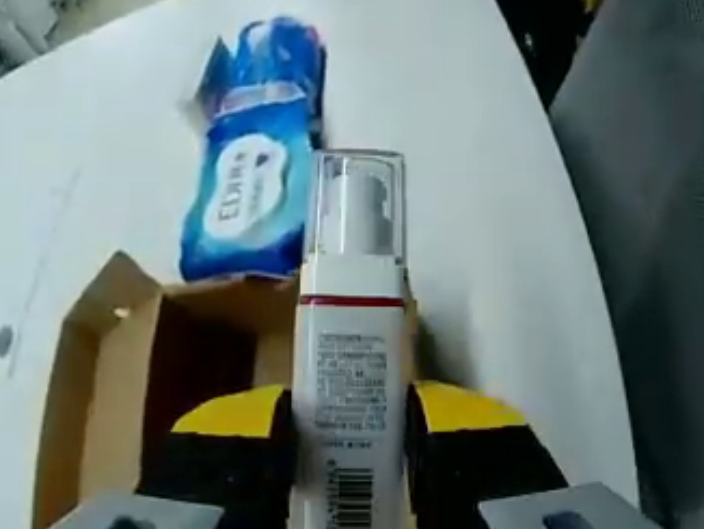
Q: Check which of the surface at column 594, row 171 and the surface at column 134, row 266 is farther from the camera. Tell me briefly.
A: Probably the surface at column 594, row 171.
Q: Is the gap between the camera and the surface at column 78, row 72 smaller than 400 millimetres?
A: No.
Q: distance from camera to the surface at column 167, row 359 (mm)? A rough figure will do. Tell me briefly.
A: Its depth is about 267 millimetres.
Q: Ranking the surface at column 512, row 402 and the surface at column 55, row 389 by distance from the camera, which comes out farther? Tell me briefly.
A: Probably the surface at column 55, row 389.
